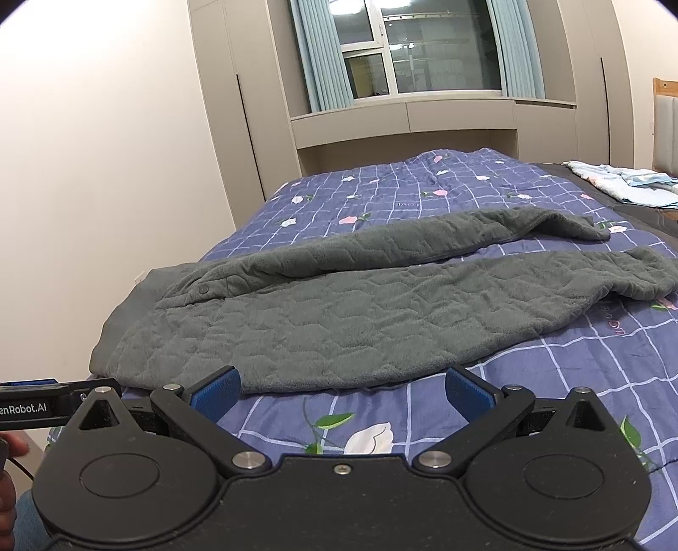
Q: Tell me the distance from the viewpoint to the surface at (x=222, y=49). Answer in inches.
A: 56.5 inches
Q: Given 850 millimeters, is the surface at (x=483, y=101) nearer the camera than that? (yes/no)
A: no
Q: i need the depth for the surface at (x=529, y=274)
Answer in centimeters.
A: 33.6 centimeters
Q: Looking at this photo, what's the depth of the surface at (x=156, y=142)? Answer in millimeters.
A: 1274 millimeters
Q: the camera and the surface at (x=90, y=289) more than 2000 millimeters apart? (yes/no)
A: no
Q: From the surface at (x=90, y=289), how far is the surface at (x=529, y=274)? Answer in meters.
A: 1.335 meters
